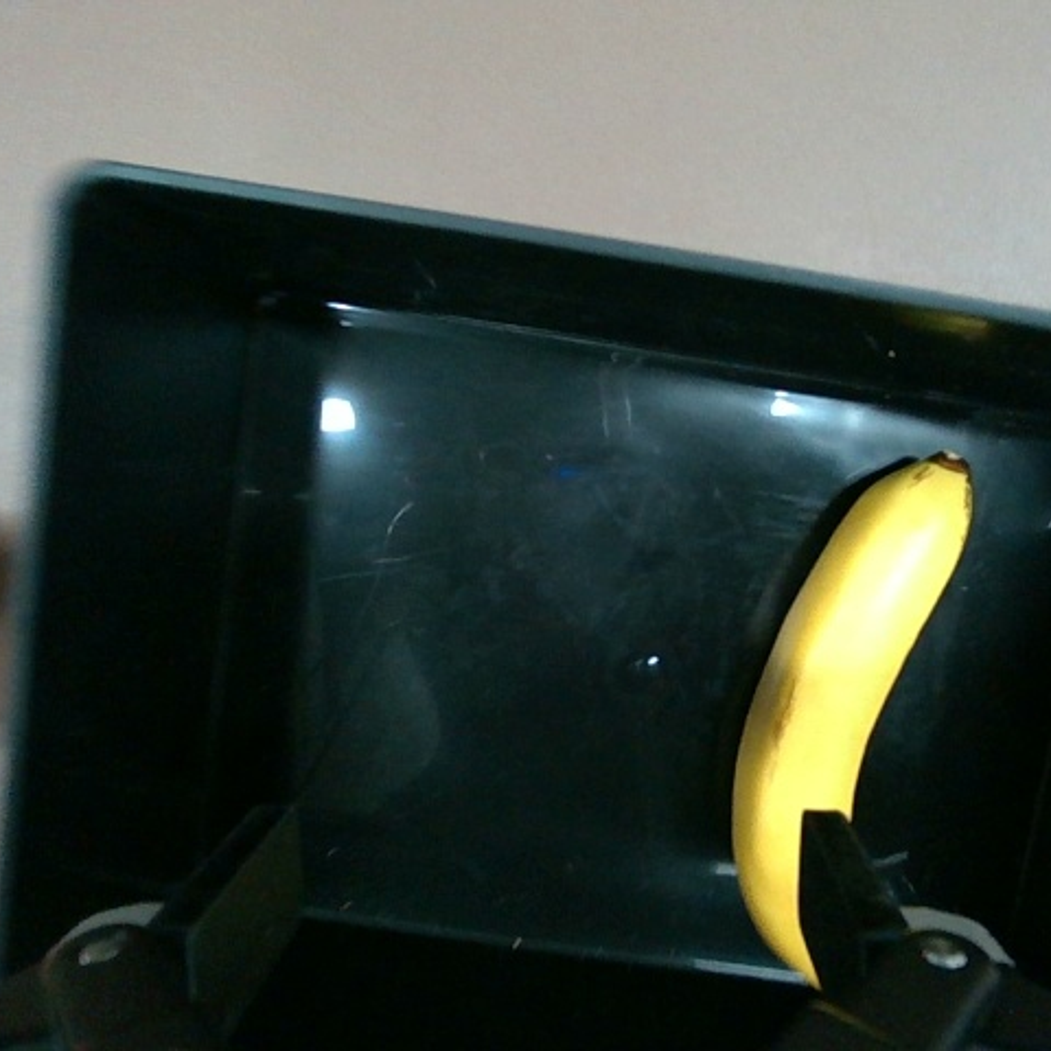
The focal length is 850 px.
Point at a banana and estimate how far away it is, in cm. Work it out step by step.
Location: (870, 592)
Endpoints: (757, 926), (910, 465)
Size in pixels = sqrt((910 - 757)^2 + (926 - 465)^2) = 486 px
True size ≈ 15.6 cm
Depth = focal length * true size / size in pixels = 850 * 15.6 / 486 = 27.3 cm
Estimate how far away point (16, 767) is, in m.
0.203
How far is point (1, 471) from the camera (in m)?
0.290
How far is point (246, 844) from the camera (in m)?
0.133
